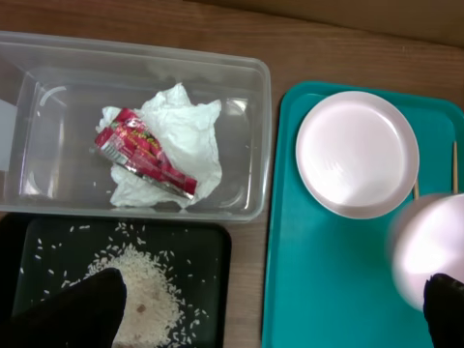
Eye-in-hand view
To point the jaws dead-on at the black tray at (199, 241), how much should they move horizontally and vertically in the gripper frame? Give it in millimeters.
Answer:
103 mm left, 194 mm down
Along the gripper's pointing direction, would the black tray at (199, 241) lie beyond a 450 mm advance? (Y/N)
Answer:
N
